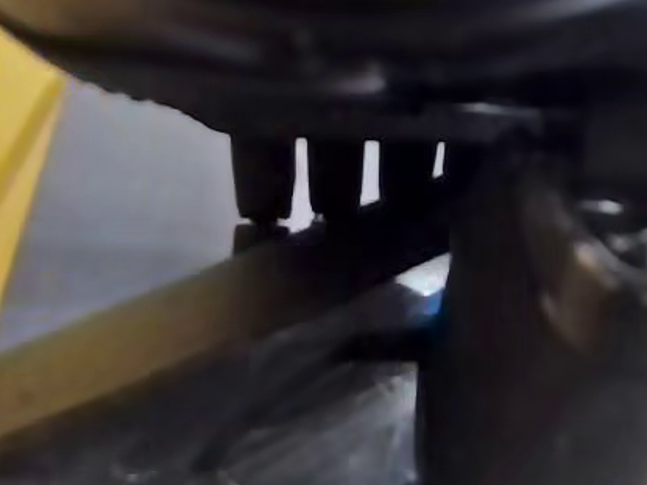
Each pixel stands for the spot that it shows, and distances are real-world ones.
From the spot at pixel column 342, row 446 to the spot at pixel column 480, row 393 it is 41 millimeters.
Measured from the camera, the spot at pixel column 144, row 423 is 82 millimeters away.
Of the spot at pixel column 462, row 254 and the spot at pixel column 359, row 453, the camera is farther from the spot at pixel column 359, row 453.
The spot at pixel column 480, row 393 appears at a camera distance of 64 millimeters.
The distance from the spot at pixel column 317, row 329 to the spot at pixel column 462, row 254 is 30 millimeters.
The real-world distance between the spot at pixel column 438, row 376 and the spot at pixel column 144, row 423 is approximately 49 millimeters.
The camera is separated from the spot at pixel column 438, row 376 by 75 millimeters.
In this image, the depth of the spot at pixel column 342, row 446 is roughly 95 millimeters.
